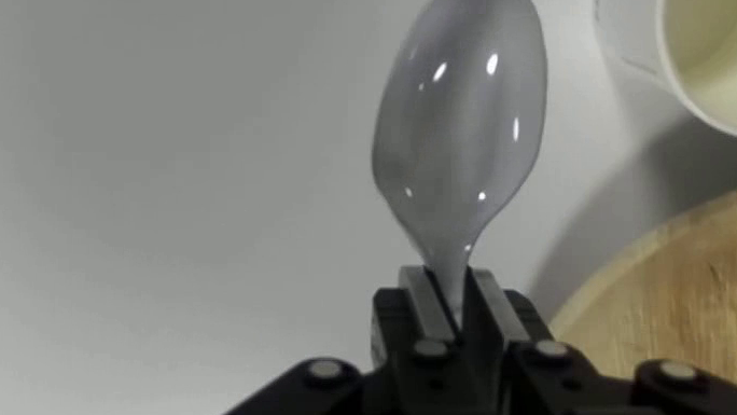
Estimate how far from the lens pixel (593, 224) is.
Approximately 0.317 meters.
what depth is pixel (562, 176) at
Maybe 0.310 meters.
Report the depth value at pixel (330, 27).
0.289 meters, roughly.
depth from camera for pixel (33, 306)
Its depth is about 0.314 meters.
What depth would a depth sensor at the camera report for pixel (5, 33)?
Depth: 0.283 meters.
